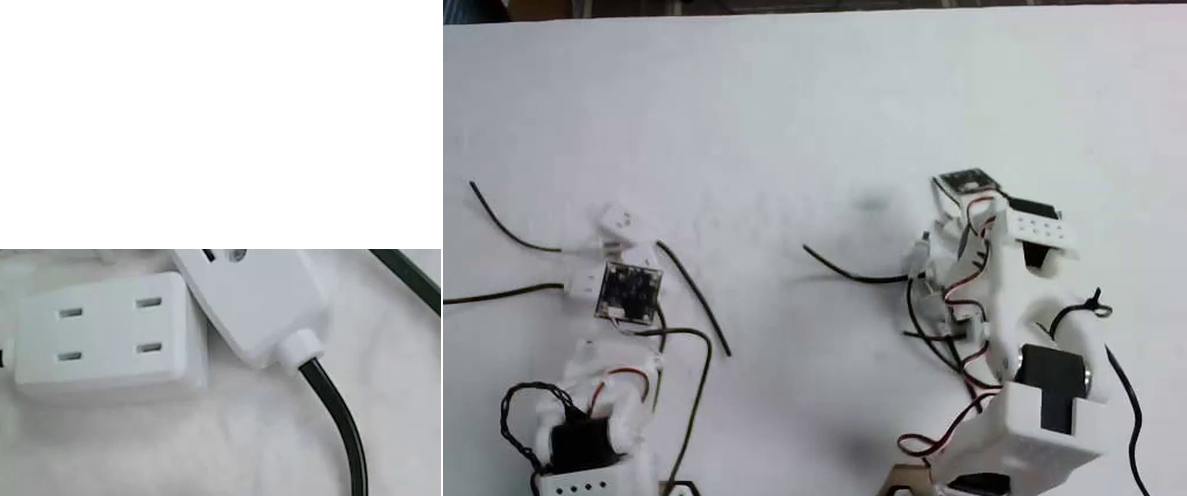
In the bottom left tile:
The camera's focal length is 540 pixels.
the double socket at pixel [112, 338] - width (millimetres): 30
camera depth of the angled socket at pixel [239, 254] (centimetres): 14
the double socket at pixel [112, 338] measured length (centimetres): 5
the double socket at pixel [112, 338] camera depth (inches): 5
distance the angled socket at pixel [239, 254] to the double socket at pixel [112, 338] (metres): 0.04
